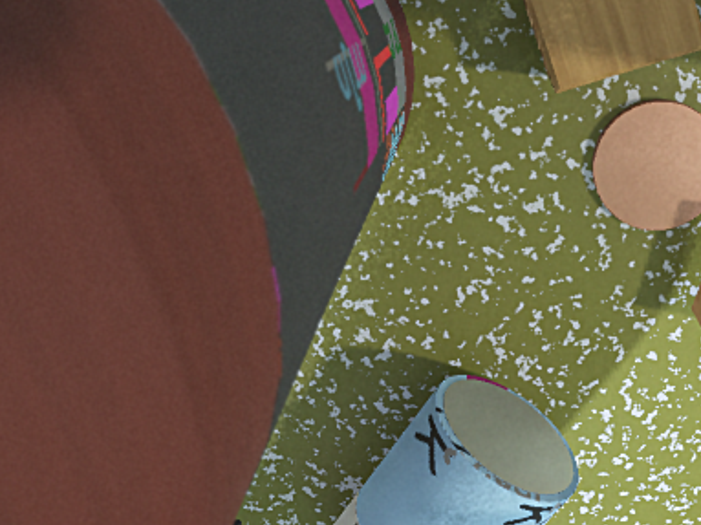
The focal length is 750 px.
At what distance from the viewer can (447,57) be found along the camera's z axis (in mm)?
128

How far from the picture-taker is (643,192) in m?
0.13

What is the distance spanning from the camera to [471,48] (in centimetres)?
12.7

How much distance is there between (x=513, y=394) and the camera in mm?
151

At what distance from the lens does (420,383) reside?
0.510 ft

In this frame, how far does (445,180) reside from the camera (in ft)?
0.45

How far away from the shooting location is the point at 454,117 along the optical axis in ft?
0.43

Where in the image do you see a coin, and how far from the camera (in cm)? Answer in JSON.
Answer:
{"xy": [657, 165], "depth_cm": 12.6}

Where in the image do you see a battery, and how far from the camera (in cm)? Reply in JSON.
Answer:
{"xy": [436, 520], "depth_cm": 13.0}
